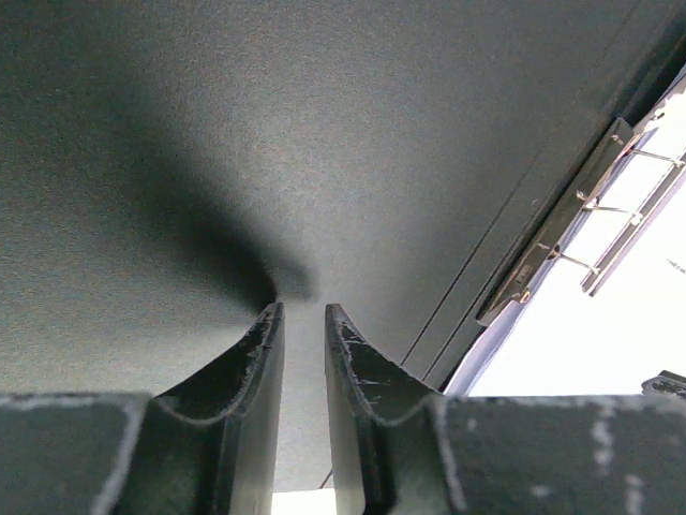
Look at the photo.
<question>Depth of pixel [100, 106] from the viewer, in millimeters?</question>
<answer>97 millimeters</answer>
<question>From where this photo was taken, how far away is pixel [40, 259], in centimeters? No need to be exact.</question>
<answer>11 centimeters</answer>
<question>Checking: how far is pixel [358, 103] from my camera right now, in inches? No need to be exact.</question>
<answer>5 inches</answer>
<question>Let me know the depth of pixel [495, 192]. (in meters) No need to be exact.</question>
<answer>0.18 meters</answer>
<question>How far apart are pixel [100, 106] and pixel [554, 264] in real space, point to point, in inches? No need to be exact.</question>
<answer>7 inches</answer>
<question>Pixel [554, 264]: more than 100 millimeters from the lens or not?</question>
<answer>yes</answer>
